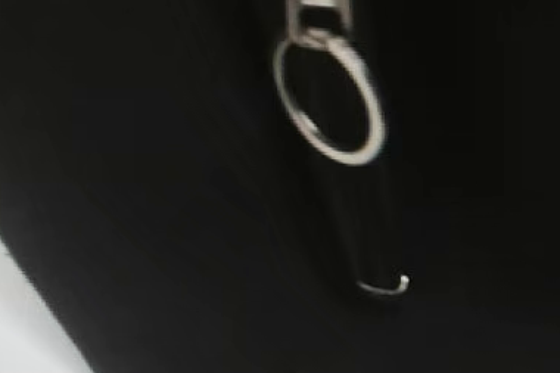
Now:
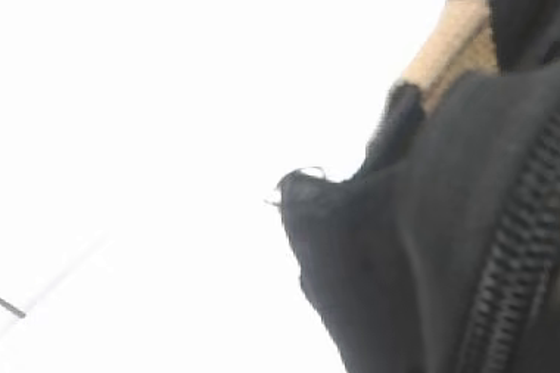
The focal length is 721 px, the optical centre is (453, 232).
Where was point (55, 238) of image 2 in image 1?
out of view
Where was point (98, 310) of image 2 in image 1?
out of view
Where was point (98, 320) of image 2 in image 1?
out of view
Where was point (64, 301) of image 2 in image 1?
out of view
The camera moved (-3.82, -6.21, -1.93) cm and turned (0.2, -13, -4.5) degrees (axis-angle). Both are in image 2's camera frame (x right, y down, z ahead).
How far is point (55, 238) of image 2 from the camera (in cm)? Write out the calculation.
Same point in image 1: out of view, so can't triangulate
Estimated depth ≈ 32.7 cm
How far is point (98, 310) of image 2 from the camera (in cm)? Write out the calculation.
Same point in image 1: out of view, so can't triangulate
Estimated depth ≈ 30.3 cm
